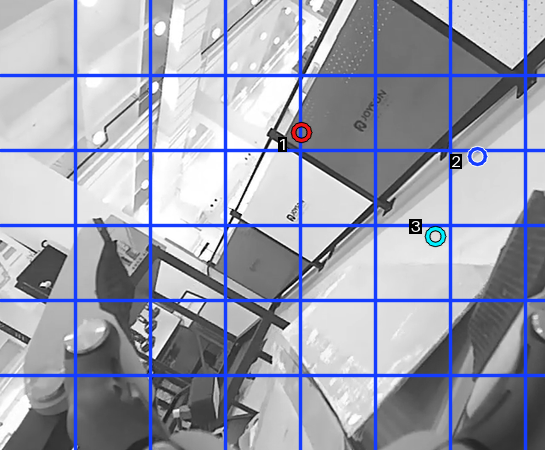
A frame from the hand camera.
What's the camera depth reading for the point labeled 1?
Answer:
2.33 metres
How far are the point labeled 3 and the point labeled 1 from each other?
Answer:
0.97 metres
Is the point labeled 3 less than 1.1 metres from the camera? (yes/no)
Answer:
No
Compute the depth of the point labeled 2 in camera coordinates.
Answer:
2.21 metres
